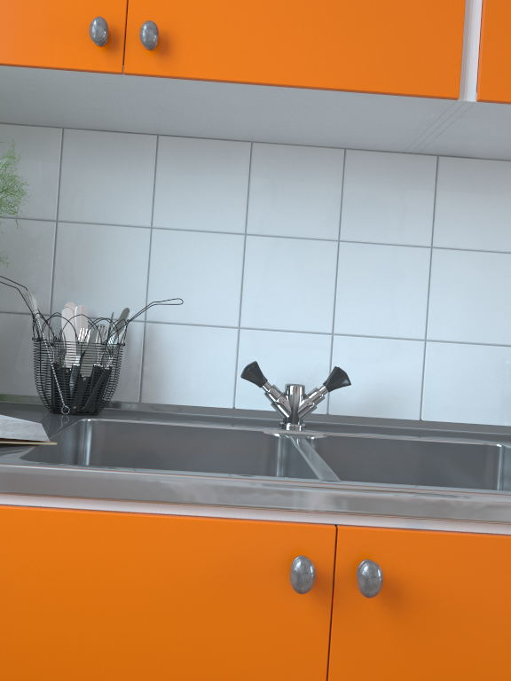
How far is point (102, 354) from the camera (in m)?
1.457
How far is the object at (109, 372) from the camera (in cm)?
145.2
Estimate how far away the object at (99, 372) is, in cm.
145.6
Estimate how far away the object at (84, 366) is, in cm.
149.3
